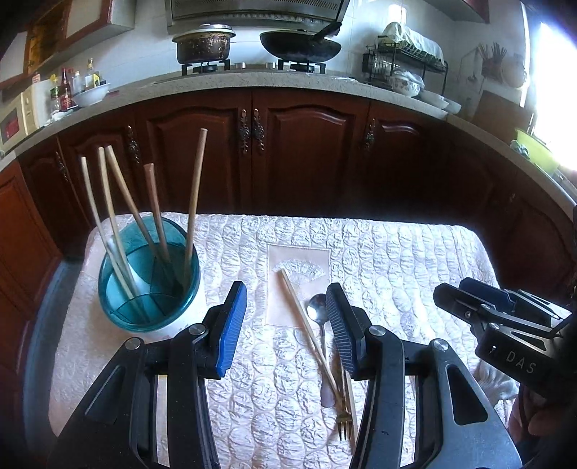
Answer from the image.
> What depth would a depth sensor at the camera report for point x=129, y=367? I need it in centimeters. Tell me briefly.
5 cm or so.
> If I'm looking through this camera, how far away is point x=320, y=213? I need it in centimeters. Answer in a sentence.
I'd say 90 cm.
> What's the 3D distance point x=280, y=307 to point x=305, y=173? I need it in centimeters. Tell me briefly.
Around 58 cm.
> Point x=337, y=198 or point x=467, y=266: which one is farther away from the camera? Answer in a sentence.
Point x=337, y=198 is further.
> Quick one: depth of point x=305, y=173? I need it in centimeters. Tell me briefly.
Somewhere near 78 cm.
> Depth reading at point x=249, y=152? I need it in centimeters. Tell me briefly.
About 69 cm from the camera.
